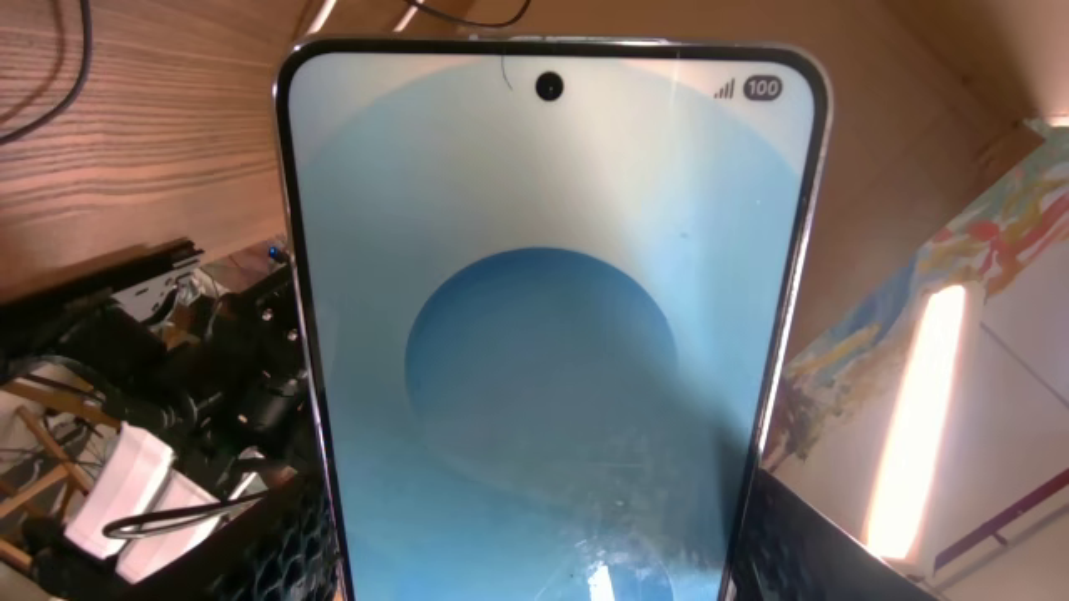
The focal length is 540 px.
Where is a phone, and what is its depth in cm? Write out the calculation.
Pixel: (552, 189)
Endpoints: (303, 320), (787, 320)
Size in the image = 787 - 303 = 484 px
Actual size ≈ 7.1 cm
Depth = focal length · actual size / size in the image = 540 · 7.1 / 484 = 7.9 cm
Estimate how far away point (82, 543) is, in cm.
51.0
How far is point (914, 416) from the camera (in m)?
1.687
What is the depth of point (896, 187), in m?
0.813
